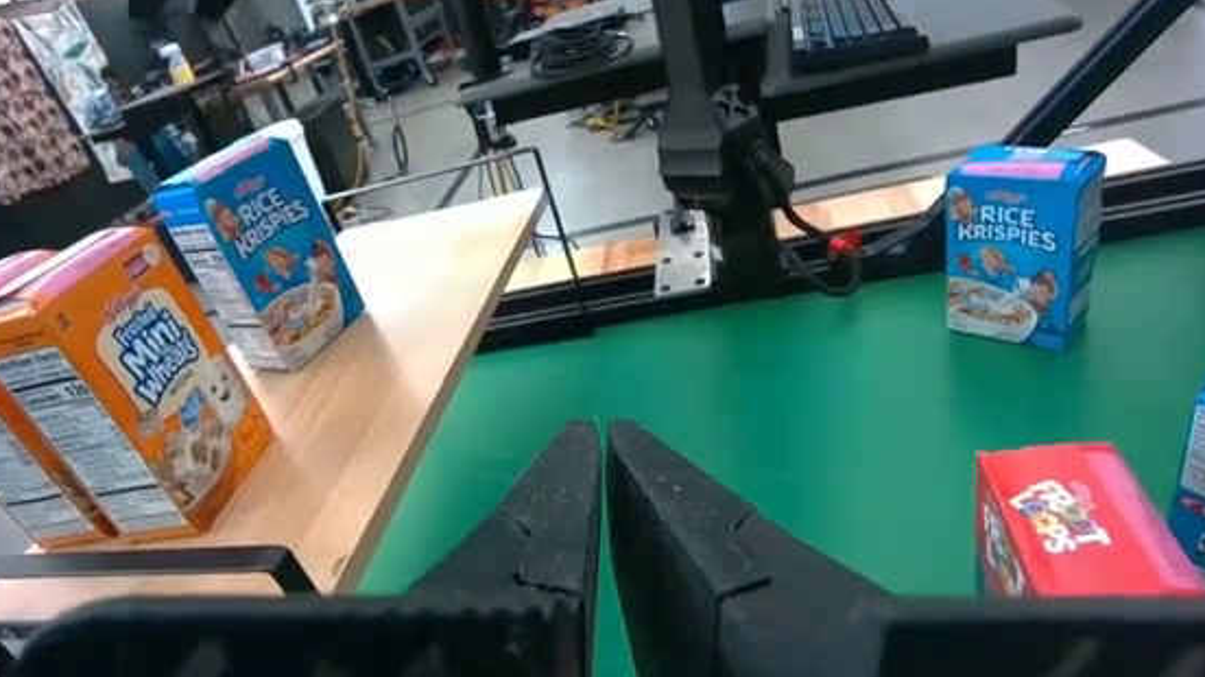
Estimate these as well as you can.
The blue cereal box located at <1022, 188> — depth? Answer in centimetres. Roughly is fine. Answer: 42
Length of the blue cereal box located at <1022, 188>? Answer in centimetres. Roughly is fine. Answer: 13
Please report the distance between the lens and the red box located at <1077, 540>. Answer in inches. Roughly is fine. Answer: 8
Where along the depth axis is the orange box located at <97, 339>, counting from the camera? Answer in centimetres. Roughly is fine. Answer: 28
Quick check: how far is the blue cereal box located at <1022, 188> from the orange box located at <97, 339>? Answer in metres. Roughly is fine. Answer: 0.49
